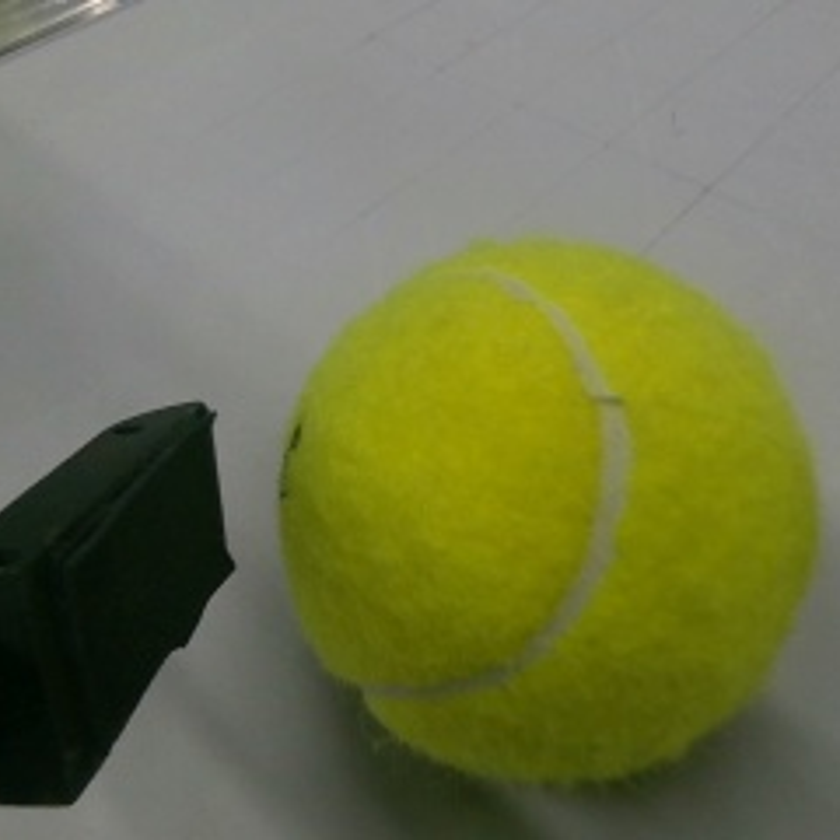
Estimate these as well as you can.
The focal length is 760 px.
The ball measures 2.4 inches across.
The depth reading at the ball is 2.9 inches.
